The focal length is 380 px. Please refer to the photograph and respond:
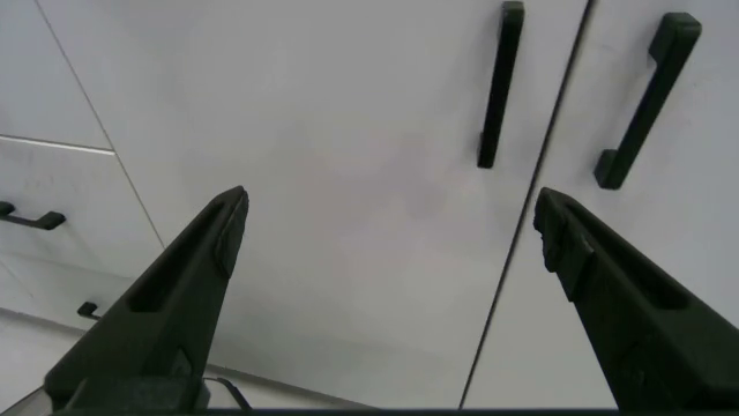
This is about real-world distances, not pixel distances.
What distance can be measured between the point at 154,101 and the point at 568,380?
491mm

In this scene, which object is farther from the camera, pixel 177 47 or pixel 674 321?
pixel 177 47

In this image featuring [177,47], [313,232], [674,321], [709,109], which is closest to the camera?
[674,321]

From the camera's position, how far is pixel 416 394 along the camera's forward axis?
1.677 feet

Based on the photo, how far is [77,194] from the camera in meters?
0.438

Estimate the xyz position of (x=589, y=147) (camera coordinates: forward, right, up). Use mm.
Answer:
(245, 143, 38)

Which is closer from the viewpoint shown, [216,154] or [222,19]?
[222,19]

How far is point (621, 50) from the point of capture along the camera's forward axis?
206 millimetres

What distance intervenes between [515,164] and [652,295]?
19.4cm

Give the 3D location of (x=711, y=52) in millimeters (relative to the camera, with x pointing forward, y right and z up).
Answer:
(197, 179, 80)

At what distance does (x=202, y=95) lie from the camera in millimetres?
298

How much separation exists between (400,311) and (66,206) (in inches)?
16.72

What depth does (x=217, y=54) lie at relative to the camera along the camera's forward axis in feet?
0.892

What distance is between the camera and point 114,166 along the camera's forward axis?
38.4 cm

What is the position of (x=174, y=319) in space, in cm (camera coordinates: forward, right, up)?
(7.5, -3.8, -2.2)

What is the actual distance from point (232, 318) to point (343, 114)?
1.198 ft

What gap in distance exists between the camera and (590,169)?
0.254 meters

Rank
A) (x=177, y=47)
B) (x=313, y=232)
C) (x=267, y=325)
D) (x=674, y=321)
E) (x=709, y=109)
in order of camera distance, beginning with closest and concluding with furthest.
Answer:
(x=674, y=321), (x=709, y=109), (x=177, y=47), (x=313, y=232), (x=267, y=325)

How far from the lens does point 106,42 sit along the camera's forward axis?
0.950 ft

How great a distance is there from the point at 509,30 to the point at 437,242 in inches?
7.14

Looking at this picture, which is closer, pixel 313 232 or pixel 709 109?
pixel 709 109

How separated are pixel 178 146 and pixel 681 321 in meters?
0.361

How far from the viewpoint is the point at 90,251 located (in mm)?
522
